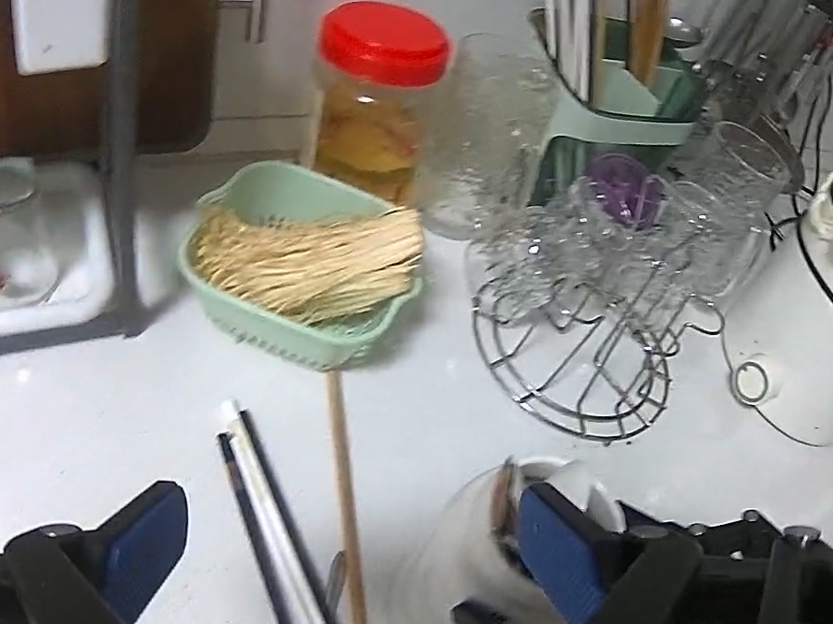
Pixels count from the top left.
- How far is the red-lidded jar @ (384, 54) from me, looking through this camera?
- Depth: 43.4 centimeters.
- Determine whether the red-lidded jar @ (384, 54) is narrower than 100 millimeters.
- Yes.
